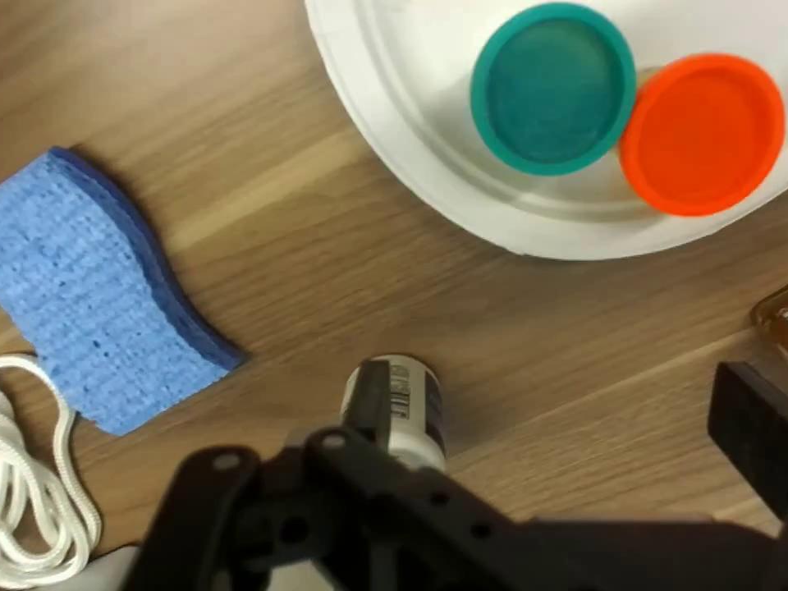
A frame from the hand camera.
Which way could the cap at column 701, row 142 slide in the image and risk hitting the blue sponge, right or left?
left

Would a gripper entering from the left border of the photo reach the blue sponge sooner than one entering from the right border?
yes

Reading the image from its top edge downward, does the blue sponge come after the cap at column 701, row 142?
yes

